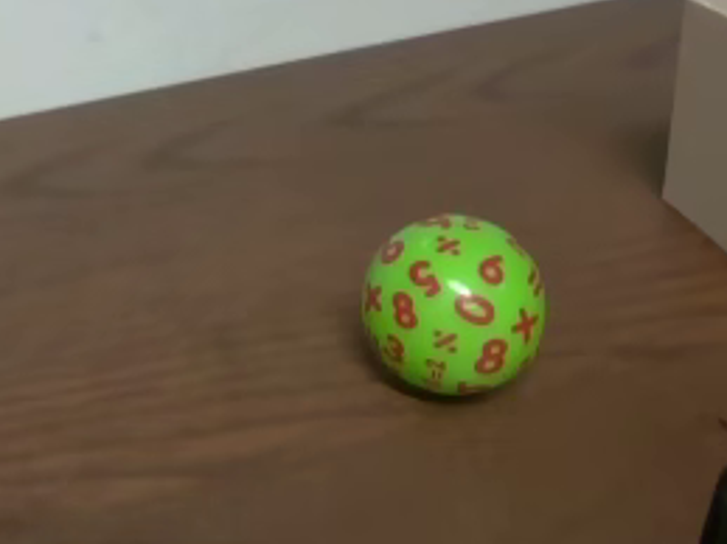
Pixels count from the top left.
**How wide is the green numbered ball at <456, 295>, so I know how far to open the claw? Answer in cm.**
6.3 cm

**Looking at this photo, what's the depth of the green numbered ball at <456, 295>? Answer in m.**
0.309 m

